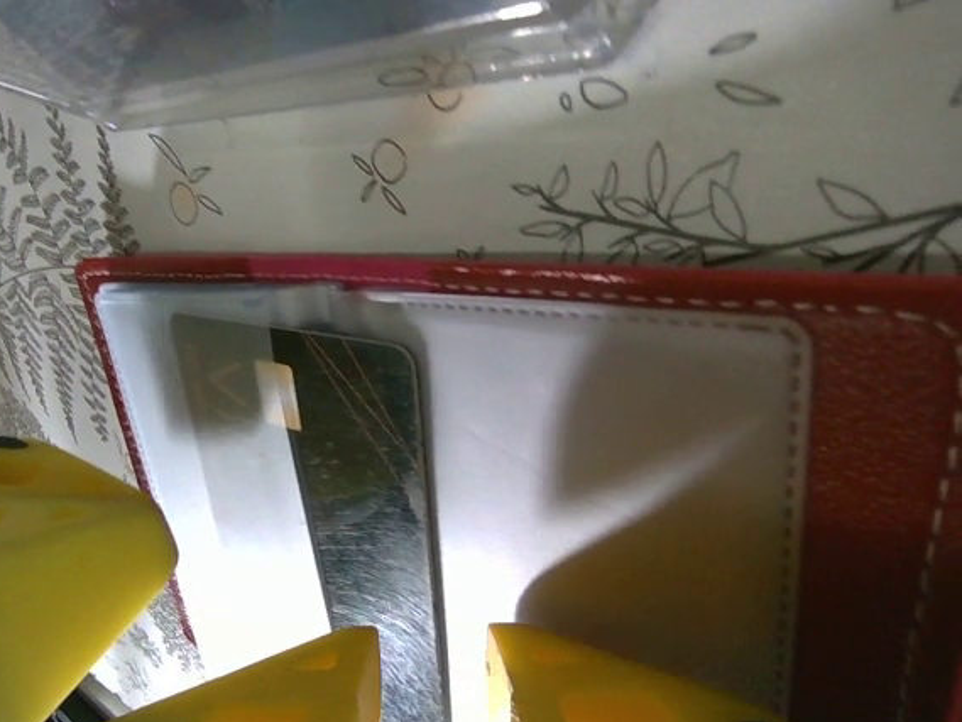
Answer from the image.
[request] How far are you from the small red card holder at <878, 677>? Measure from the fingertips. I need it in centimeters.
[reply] Distance is 5.3 centimeters.
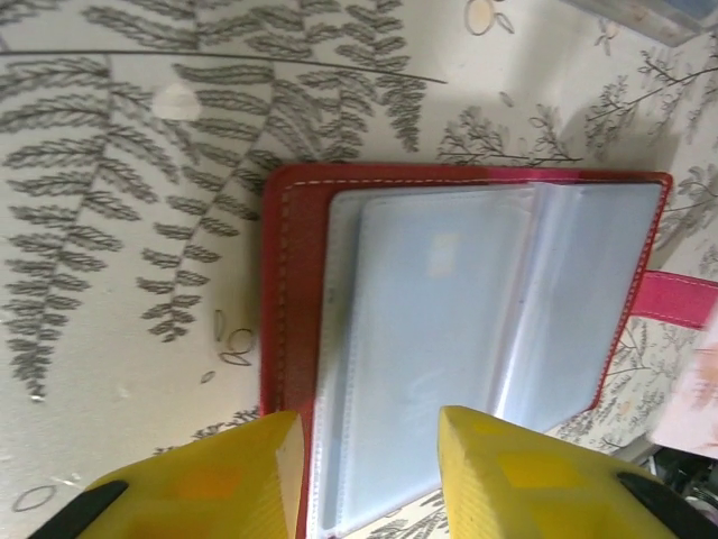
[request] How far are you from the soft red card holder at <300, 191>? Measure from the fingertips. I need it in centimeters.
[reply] Distance is 5.2 centimeters.
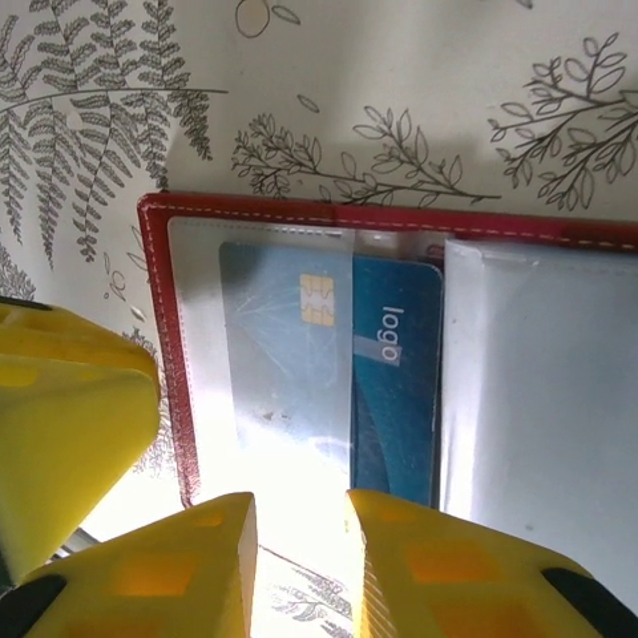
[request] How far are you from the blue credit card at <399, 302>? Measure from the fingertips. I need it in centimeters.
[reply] Distance is 4.5 centimeters.
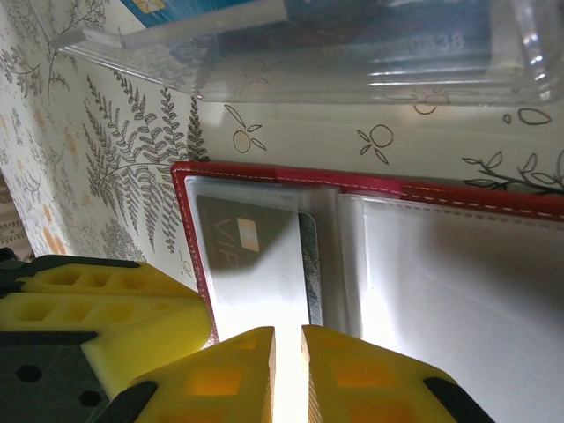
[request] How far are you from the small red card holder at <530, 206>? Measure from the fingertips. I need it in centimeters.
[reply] Distance is 6.5 centimeters.
